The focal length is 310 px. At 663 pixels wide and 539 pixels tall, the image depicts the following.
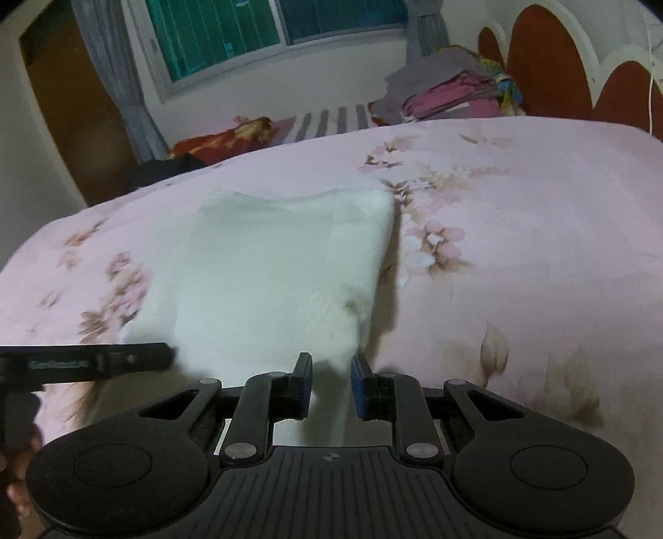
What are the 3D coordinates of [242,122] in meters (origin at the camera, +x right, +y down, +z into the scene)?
(-0.512, -0.983, 1.619)

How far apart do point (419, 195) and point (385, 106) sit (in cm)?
128.2

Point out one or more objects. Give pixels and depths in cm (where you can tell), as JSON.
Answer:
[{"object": "window", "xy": [273, 29]}, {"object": "red patterned cloth", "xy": [223, 138], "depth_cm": 124.2}, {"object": "striped sheet", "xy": [327, 120], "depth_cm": 138.9}]

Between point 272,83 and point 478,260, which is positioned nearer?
point 478,260

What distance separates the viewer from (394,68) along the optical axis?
4.539ft

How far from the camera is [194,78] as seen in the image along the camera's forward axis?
1.437m

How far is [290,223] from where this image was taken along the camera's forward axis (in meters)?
0.223

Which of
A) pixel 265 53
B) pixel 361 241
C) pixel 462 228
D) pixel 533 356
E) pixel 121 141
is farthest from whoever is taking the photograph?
pixel 121 141

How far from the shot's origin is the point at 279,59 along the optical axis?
4.559 ft

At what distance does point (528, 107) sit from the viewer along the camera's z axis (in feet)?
2.951

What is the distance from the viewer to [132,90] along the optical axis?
1.320 m

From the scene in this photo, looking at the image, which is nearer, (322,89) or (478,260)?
(478,260)

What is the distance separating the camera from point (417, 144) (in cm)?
36.7

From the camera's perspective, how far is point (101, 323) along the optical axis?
0.857 ft

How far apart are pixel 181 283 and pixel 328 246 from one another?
11.5 centimetres

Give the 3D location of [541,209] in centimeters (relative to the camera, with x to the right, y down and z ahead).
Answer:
(20.3, -7.2, 23.3)

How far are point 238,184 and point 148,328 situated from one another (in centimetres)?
25.6

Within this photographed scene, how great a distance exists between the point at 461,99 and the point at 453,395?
120.6cm
